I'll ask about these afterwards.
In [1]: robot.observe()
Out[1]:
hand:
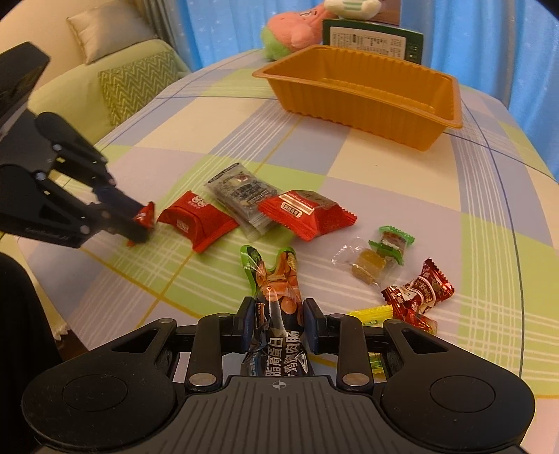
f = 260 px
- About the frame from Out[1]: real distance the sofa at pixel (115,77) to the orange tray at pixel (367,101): 117 centimetres.
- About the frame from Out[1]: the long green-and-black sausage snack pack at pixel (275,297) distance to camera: 13 centimetres.
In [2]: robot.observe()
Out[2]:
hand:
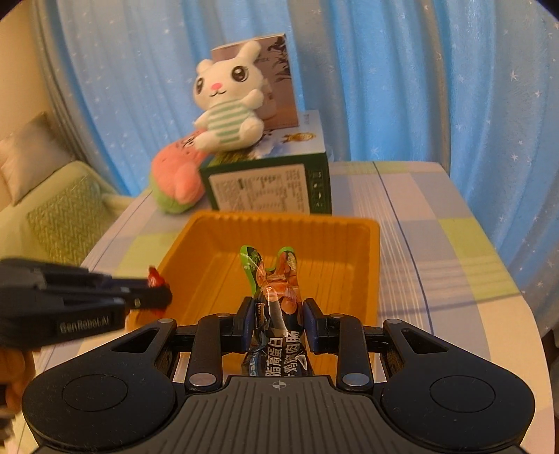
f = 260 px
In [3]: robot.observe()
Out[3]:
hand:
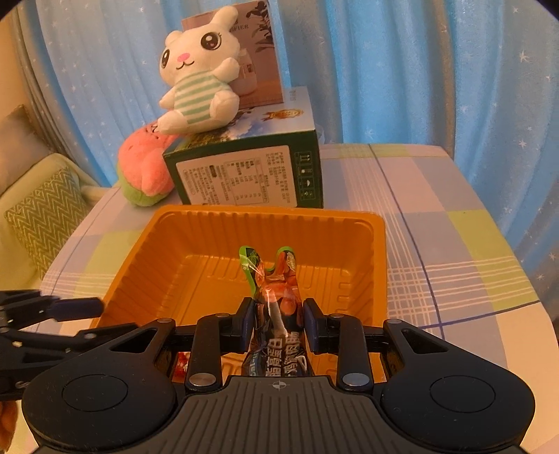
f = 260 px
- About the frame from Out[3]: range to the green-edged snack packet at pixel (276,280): 14 centimetres.
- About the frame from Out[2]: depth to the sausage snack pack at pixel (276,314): 13 centimetres.
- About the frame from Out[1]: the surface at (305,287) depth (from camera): 18 centimetres.
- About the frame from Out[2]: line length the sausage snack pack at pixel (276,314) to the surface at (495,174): 73 centimetres.
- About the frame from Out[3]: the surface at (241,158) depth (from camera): 31 centimetres.
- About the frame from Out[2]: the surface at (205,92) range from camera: 36 centimetres.
